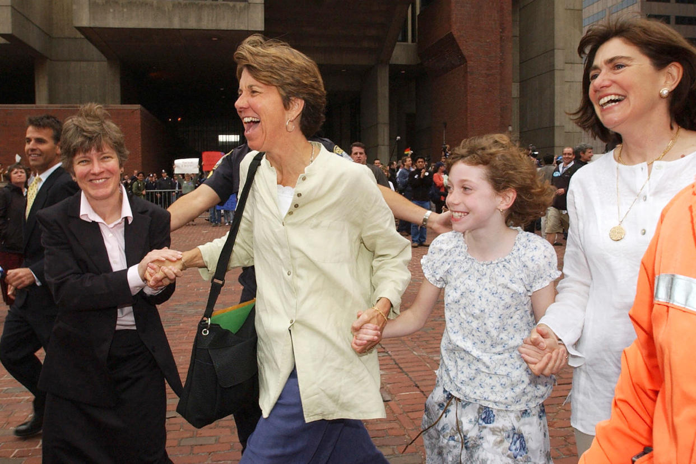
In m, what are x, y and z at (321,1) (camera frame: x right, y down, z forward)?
(-1.13, -9.72, 25.34)

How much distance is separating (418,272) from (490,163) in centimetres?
784

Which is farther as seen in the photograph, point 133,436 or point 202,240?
point 202,240

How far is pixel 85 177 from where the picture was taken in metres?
2.79

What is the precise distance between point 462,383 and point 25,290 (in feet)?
9.45

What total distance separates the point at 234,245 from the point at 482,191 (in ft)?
3.58

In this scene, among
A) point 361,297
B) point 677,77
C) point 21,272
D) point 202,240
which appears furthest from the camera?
point 202,240

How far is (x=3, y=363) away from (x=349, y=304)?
2.81m

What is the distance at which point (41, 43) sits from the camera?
26609 millimetres

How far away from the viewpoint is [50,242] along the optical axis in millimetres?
2732

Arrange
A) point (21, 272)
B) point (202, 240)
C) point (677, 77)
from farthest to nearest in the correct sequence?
1. point (202, 240)
2. point (21, 272)
3. point (677, 77)

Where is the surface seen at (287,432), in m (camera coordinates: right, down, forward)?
(-0.23, 0.75, 2.24)

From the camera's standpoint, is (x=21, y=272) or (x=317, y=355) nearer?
(x=317, y=355)

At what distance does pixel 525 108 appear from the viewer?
1233 inches

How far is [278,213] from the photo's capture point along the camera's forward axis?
2.40m

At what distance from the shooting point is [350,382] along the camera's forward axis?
2334 mm

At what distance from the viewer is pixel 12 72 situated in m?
30.2

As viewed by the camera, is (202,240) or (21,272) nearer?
(21,272)

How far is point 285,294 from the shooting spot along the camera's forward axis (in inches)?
91.7

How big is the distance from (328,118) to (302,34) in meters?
14.0

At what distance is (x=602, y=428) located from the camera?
1.26 metres

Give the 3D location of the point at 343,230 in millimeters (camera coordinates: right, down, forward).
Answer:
(-19, -8, 2436)

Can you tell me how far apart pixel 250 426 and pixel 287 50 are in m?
1.87
